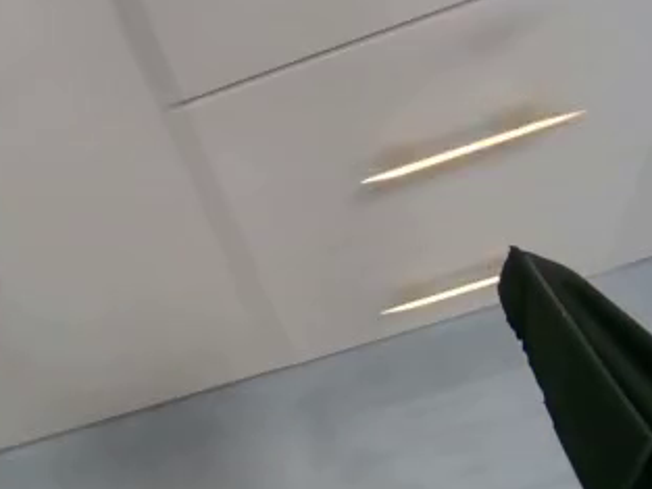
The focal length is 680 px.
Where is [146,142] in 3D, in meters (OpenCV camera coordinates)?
(-0.124, -0.070, 0.456)

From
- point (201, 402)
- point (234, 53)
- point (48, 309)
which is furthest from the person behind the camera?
point (201, 402)

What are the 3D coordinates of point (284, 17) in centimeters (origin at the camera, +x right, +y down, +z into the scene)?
(-2.7, -13.6, 41.8)

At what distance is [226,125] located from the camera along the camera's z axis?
1.534 feet

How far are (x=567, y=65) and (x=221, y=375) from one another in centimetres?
43.7

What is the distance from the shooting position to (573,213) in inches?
25.90

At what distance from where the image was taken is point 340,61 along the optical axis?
0.457 metres

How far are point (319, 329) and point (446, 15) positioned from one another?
0.347m

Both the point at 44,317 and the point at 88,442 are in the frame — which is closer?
the point at 44,317

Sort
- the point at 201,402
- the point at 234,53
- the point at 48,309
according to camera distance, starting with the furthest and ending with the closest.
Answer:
1. the point at 201,402
2. the point at 48,309
3. the point at 234,53

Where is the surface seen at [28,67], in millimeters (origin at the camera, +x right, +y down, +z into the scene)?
(-178, -107, 386)

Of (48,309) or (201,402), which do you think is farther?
(201,402)

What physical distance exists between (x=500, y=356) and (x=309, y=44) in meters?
0.595

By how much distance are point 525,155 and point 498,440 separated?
1.393 feet

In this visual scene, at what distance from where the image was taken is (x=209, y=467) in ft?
2.934

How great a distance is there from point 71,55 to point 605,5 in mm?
344

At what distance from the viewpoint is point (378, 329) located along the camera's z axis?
728 mm

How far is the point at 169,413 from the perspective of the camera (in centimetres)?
77.5

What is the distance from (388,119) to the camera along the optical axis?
1.664 ft

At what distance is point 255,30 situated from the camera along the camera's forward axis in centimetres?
41.9

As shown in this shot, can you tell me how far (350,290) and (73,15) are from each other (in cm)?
37.4

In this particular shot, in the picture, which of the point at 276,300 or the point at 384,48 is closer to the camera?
the point at 384,48

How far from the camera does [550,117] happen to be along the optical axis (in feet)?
1.822
